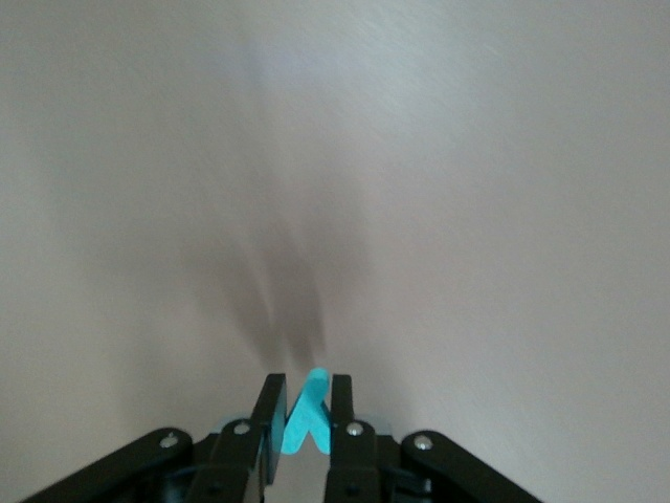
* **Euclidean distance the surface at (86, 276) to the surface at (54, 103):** 7.8 centimetres.
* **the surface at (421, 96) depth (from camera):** 17.5 centimetres.
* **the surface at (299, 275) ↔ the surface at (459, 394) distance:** 9.5 centimetres.
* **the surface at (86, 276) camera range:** 18.8 centimetres.
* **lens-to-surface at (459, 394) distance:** 19.3 centimetres.
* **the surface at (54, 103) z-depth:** 17.8 centimetres.
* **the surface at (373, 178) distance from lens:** 18.0 centimetres.
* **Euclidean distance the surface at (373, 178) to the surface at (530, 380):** 12.2 centimetres.
